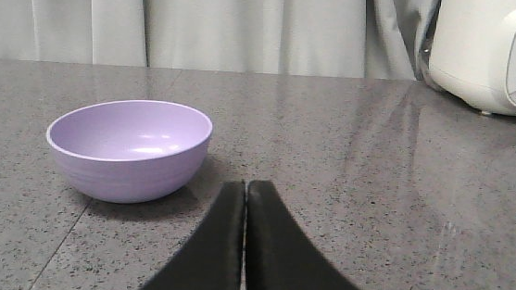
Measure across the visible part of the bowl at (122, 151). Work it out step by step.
Physical size ≈ 11.7 cm
Edges: (52, 151), (207, 151)
Size in the image = 207 - 52 = 155 px
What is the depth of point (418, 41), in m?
0.802
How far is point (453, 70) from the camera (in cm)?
65.8
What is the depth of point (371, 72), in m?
0.812
